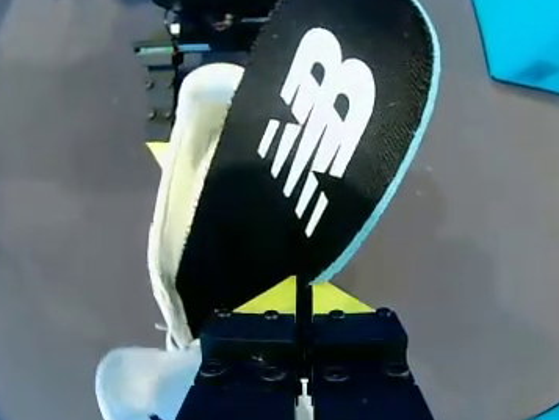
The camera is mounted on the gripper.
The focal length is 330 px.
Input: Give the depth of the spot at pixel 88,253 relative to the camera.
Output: roughly 9.8 inches
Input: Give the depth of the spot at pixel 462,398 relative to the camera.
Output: roughly 10.1 inches
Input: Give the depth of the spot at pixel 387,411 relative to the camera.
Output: roughly 2.4 inches
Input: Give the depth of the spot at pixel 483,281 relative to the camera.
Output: roughly 10.2 inches
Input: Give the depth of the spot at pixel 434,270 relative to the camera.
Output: roughly 10.2 inches
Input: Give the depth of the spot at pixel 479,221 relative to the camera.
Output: roughly 10.3 inches
